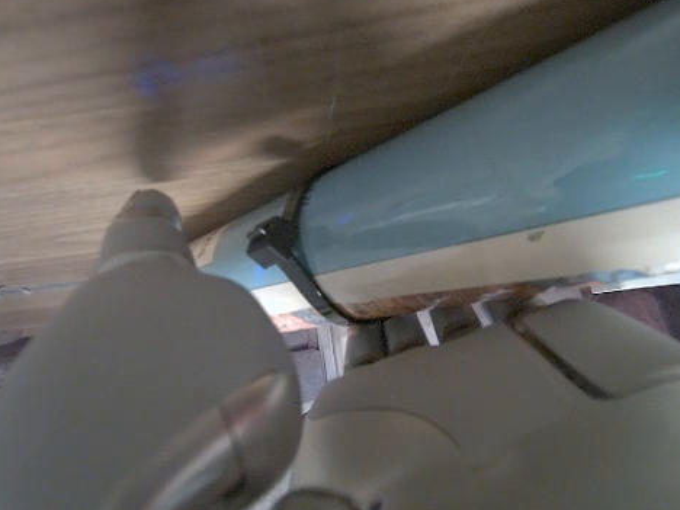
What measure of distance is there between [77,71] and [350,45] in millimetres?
69

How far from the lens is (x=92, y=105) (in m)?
0.10

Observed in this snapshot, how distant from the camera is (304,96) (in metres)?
0.10

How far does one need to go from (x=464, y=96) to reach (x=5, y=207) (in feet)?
0.65

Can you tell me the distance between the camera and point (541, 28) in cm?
8.1

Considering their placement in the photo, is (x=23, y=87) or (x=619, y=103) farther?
(x=23, y=87)

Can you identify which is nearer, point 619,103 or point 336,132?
point 619,103

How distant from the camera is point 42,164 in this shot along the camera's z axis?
12.5 cm

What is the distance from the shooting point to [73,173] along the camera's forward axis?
0.13 m

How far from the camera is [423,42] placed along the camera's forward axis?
0.275 feet

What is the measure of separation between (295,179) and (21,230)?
0.500 feet

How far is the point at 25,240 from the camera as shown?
0.20 m

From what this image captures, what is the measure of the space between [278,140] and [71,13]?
5.9 cm

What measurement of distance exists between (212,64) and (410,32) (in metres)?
0.05

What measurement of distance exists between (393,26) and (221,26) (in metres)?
0.04

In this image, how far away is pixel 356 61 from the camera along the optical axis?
0.09m

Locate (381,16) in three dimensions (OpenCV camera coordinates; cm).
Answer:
(1.0, -5.1, 7.6)

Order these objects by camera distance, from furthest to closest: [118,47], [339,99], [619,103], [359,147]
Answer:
[359,147] > [339,99] > [118,47] > [619,103]

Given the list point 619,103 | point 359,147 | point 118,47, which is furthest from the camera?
point 359,147

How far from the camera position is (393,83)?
0.10 metres

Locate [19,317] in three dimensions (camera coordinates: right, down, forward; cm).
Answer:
(-43.5, 7.9, 47.3)

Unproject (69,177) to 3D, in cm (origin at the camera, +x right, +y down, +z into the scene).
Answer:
(-10.5, -2.8, 13.5)

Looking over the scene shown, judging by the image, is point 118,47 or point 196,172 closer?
point 118,47
